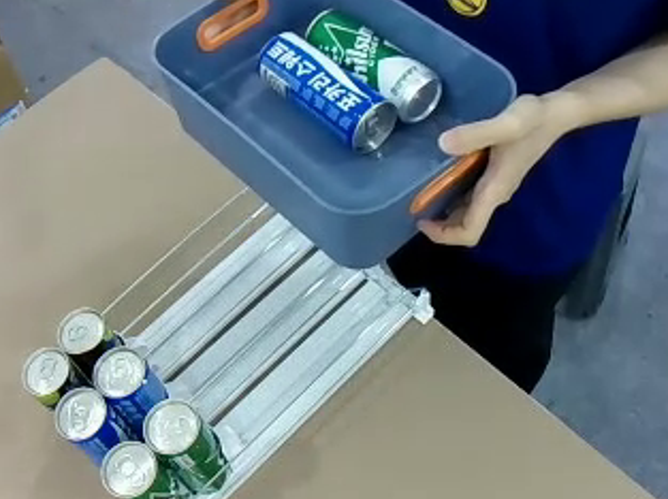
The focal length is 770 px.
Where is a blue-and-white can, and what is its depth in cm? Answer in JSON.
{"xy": [323, 90], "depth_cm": 62.0}
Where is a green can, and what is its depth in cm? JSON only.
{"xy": [374, 56], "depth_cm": 64.0}
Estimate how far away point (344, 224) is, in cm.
54.4
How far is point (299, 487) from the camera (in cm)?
76.4
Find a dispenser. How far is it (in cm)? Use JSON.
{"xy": [280, 303], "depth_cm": 85.7}
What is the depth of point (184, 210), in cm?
92.3
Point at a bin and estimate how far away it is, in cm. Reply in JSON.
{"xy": [331, 210], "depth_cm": 52.9}
